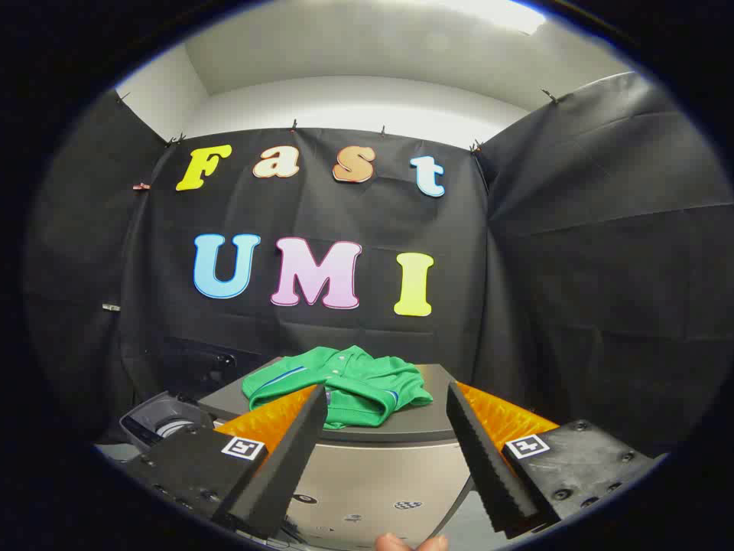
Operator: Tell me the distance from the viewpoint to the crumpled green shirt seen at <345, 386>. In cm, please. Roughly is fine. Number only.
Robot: 29
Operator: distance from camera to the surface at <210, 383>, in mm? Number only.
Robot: 527
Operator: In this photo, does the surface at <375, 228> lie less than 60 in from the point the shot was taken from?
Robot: Yes
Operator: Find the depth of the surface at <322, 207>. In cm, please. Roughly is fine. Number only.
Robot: 111
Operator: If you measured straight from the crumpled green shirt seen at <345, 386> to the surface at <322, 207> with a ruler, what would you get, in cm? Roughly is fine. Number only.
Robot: 99
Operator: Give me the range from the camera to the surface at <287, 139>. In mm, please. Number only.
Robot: 1183
